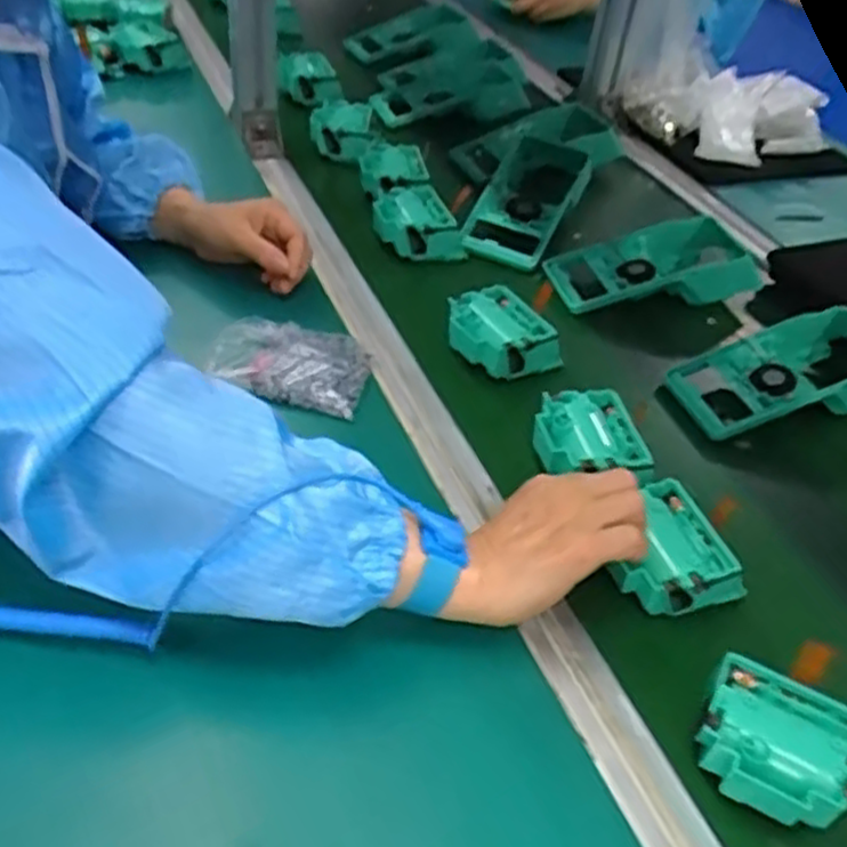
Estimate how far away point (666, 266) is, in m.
0.777
